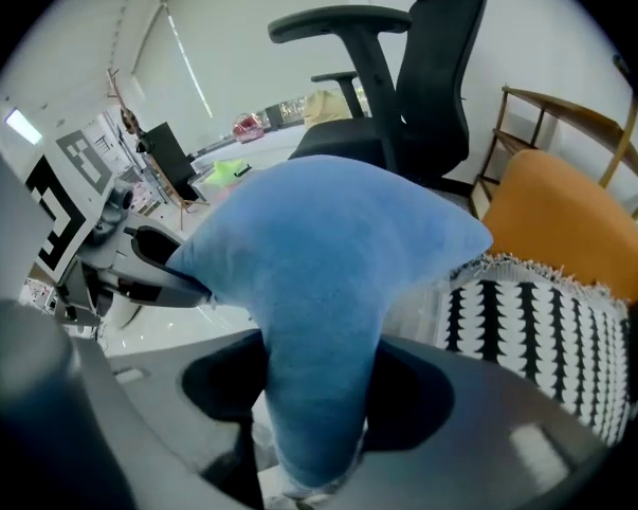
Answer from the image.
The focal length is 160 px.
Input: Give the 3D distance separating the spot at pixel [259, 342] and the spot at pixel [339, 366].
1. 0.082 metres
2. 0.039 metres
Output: 2.
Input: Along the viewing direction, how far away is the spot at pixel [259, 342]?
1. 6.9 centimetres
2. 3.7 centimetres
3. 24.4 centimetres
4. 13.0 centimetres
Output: 1.
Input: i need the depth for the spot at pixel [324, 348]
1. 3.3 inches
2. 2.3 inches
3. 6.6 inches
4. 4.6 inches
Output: 2.
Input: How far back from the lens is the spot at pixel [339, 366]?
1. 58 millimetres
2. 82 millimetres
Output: 1.
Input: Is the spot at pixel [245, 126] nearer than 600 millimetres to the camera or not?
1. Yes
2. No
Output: 2.
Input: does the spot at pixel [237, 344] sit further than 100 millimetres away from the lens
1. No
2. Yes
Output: 1.
